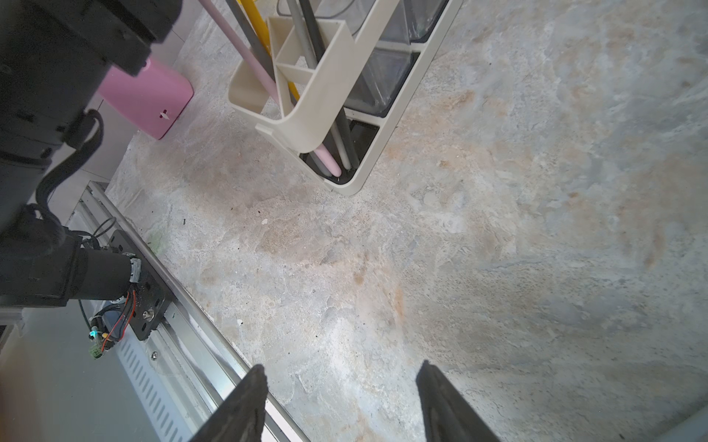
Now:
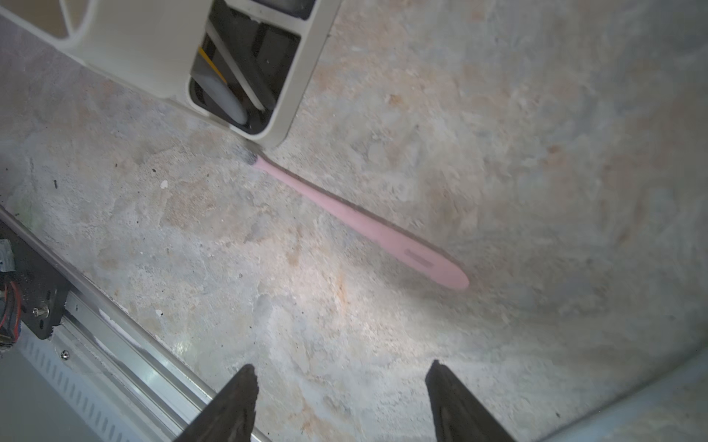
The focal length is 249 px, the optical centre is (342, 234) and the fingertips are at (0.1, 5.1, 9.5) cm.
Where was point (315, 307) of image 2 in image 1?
[375, 319]
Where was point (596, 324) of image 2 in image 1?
[641, 339]
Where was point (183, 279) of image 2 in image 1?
[265, 293]
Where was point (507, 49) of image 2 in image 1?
[526, 131]
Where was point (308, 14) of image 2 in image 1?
[386, 114]
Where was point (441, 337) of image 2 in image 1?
[492, 349]
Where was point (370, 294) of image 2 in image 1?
[424, 308]
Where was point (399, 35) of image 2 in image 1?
[447, 125]
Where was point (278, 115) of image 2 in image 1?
[359, 172]
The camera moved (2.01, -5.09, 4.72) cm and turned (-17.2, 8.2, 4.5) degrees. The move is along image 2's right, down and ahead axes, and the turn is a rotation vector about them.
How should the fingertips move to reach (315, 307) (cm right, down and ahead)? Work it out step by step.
In image 1: (375, 319)
Lens distortion: small
Without the rotation = (375, 319) rotated by (17.2, -8.2, -4.5) degrees = (341, 239)
Parallax in y = 239 - 307 = -68 px
Pixels from centre = 239 - 234 = 5 px
Depth = (focal length * move down - pixels from centre * move ahead) / parallax = (249 * (-5.09) - 5 * 4.72) / (-68) = (-1267.41 - 23.6) / (-68) = -1291.01 / (-68) = 19.0 cm
Right of the camera ≈ -2.1 cm
Down from the camera ≈ 5.2 cm
Offset = (right, down, depth) - fingertips = (-2.1, 5.2, 19.0) - (0.1, 5.1, 9.5) = (-2.2, 0.1, 9.5) cm
Would the fingertips close on that exact spot? no
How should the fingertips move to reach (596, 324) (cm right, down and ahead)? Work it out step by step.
In image 1: (641, 339)
Lens distortion: small
Without the rotation = (641, 339) rotated by (17.2, -8.2, -4.5) degrees = (557, 233)
Parallax in y = 233 - 324 = -91 px
Pixels from centre = 233 - 234 = -1 px
Depth = (focal length * move down - pixels from centre * move ahead) / parallax = (249 * (-5.09) - (-1) * 4.72) / (-91) = (-1267.41 - (-4.72)) / (-91) = -1262.69 / (-91) = 13.9 cm
Right of the camera ≈ 14.2 cm
Down from the camera ≈ 4.7 cm
Offset = (right, down, depth) - fingertips = (14.2, 4.7, 13.9) - (0.1, 5.1, 9.5) = (14.1, -0.4, 4.4) cm
Would the fingertips close on that exact spot? no
